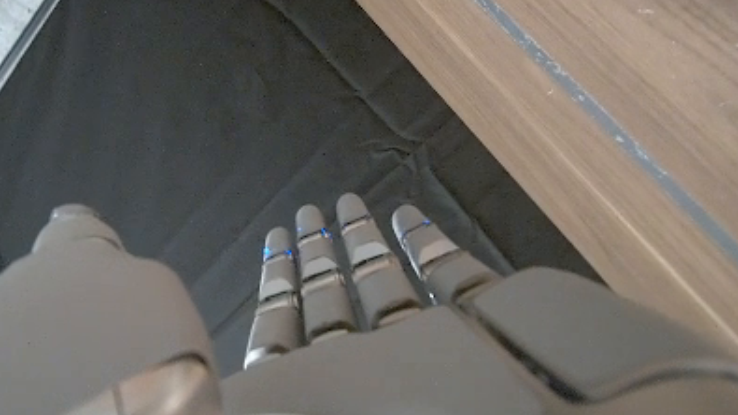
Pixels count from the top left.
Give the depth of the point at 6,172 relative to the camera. 76.6 cm.
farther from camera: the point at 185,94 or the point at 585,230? The point at 185,94.
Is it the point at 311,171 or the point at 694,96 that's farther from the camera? The point at 311,171.
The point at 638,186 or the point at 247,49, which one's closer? The point at 638,186.
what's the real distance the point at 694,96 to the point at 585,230 27.5 cm.
